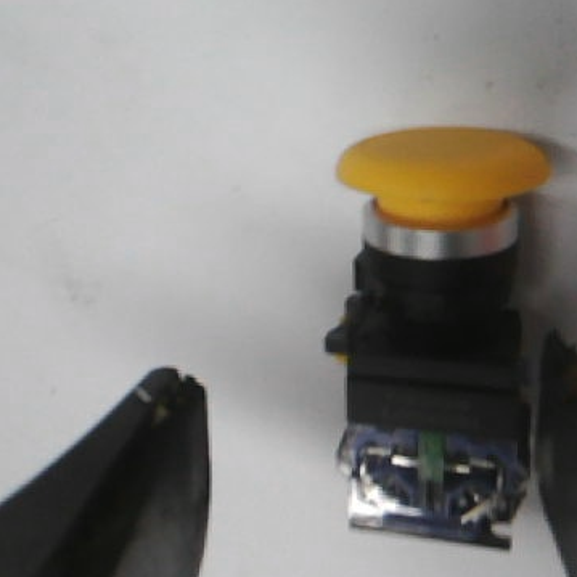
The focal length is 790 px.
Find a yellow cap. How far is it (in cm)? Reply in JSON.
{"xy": [433, 175], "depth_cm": 13.5}
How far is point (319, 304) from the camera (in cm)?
17.8
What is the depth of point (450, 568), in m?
0.186
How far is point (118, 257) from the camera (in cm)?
18.6
